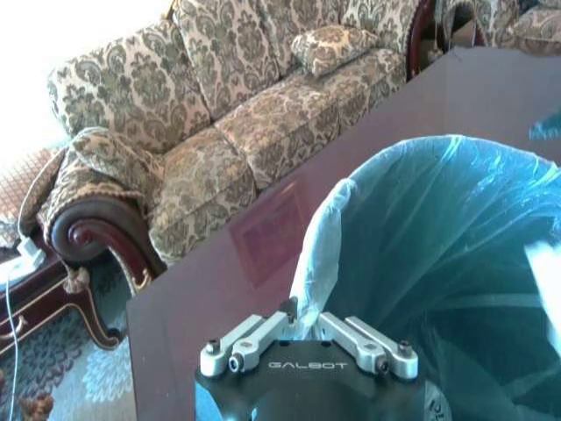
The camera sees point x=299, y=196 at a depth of 3.4 ft.
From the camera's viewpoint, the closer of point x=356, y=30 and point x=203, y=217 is point x=203, y=217.
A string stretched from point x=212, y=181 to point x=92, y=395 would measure 3.2 ft.
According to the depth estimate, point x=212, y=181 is 4.5 ft from the camera.
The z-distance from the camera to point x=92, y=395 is 4.5 ft.
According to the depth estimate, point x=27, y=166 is 4.8 ft from the camera.
